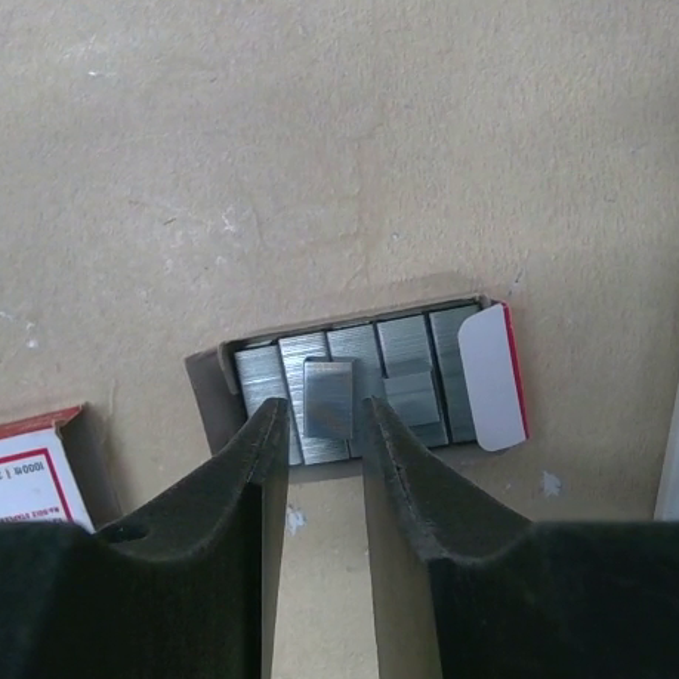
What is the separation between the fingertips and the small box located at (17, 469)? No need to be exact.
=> about 9 cm
